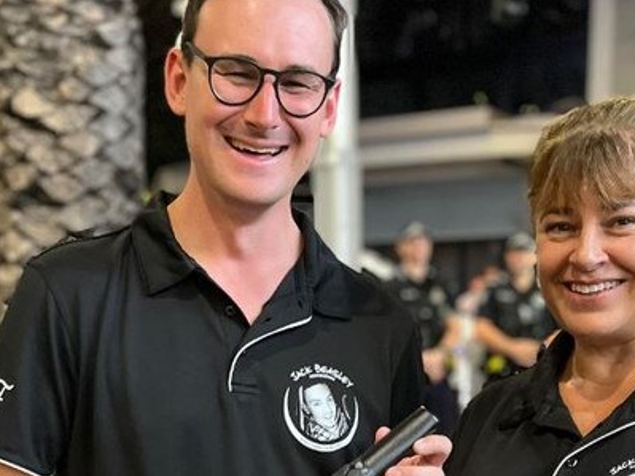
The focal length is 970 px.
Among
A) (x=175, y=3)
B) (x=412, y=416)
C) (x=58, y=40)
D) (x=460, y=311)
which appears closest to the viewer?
(x=412, y=416)

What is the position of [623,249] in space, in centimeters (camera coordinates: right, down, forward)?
(48, 2, 148)

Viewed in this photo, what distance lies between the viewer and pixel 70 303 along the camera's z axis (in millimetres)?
1512

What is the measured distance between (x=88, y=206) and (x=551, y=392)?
233 centimetres

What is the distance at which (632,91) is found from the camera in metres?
14.1

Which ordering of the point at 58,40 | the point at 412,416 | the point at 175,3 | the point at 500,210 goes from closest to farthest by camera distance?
the point at 412,416 < the point at 58,40 < the point at 175,3 < the point at 500,210

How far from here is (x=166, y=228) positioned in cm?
162

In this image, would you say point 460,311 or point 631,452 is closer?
point 631,452

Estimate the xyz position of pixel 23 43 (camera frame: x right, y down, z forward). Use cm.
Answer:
(-105, -69, 354)

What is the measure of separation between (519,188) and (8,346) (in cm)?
1621

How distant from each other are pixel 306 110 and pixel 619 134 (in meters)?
0.49

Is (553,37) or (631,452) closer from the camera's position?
(631,452)

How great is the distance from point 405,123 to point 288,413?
15.7 meters

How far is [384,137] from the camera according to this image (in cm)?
1736

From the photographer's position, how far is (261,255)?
1.61m

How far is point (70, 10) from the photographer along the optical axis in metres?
3.56

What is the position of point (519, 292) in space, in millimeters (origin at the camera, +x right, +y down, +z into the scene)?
(1481, 396, 6998)

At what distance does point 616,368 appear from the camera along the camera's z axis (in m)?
1.60

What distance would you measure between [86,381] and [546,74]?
55.8ft

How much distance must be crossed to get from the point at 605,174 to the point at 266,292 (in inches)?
22.8

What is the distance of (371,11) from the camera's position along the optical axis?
62.6 ft

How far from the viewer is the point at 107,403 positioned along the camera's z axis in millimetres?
1498

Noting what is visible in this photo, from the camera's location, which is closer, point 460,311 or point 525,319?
point 525,319
